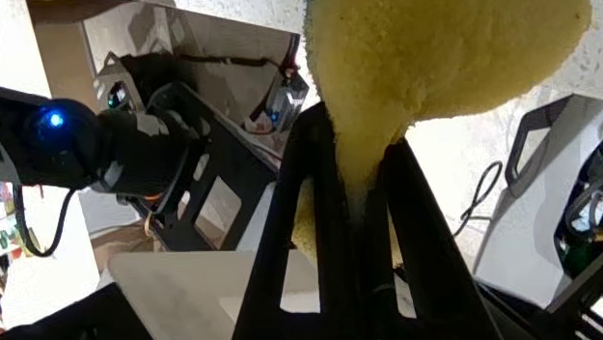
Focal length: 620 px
| deeper of the spot at x=150, y=139 and the spot at x=536, y=253 | the spot at x=536, y=253 |
| deeper of the spot at x=144, y=73 and the spot at x=278, y=52 | the spot at x=144, y=73 |
| deeper of the spot at x=192, y=285 and the spot at x=483, y=158 | the spot at x=483, y=158 |
